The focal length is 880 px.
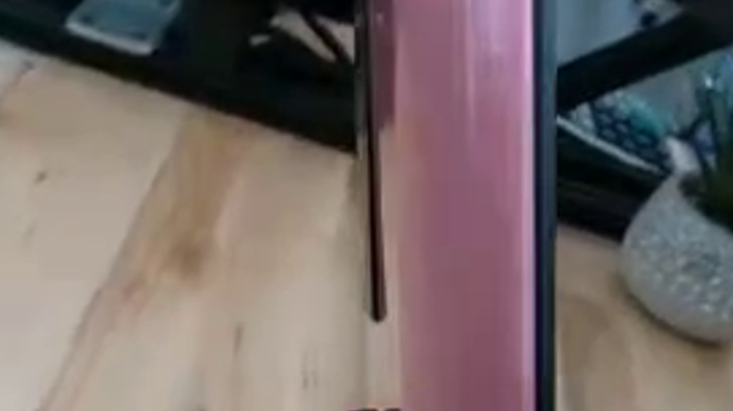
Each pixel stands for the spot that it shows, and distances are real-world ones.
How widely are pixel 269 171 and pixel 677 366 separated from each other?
246 mm

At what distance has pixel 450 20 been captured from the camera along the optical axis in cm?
6.5

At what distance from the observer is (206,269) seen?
408 millimetres

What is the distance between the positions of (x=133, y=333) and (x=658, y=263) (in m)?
0.286

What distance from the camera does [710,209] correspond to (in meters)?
0.477

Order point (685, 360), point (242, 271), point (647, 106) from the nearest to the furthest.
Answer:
point (242, 271)
point (685, 360)
point (647, 106)

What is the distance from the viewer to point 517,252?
0.065 m

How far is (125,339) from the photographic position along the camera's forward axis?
0.355m

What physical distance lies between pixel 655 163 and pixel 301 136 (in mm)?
261

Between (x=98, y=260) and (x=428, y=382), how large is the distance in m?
0.345

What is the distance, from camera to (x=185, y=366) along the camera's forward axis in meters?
0.354

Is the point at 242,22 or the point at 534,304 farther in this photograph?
the point at 242,22

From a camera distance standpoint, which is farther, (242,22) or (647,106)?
(647,106)

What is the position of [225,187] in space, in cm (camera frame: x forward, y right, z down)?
(46.4, -7.4, -0.8)

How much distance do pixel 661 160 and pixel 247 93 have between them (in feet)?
0.992

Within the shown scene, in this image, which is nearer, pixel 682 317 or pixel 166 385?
pixel 166 385

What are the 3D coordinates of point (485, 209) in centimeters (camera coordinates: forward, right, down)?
(6.5, 0.9, 0.0)

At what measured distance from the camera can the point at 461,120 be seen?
2.55 inches

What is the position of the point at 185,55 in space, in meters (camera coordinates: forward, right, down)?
(0.516, -0.104, -0.085)

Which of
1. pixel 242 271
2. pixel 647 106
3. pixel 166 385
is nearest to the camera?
pixel 166 385

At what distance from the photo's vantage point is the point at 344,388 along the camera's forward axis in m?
0.374

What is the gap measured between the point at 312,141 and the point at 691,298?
23.2 centimetres

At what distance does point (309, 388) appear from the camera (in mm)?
367
